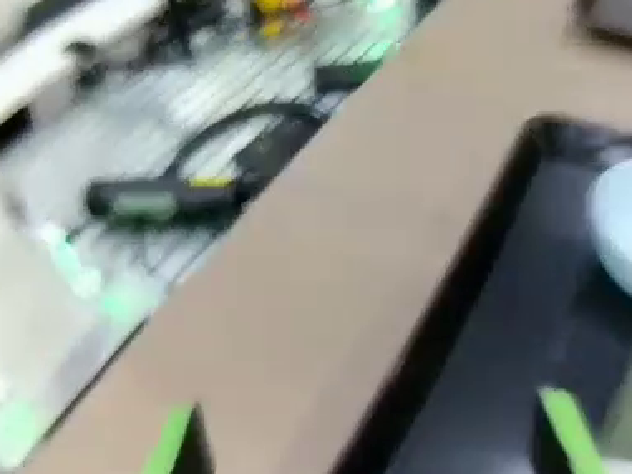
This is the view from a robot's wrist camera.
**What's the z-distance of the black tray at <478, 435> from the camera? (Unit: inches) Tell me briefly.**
Estimated at 11.6 in.

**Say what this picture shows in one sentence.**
A blurry view from a gripper shows a tan tabletop with a black tray holding a pale, rounded object on the right, and a cluttered area with dark equipment and a cable beyond the table on the left.

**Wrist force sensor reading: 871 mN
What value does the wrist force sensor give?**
871 mN

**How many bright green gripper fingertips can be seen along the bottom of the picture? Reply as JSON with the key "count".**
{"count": 2}

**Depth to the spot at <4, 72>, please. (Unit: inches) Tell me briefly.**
Around 31.6 in.

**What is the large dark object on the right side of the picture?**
A black tray

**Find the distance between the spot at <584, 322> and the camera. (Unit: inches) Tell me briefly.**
Somewhere near 13.3 in.

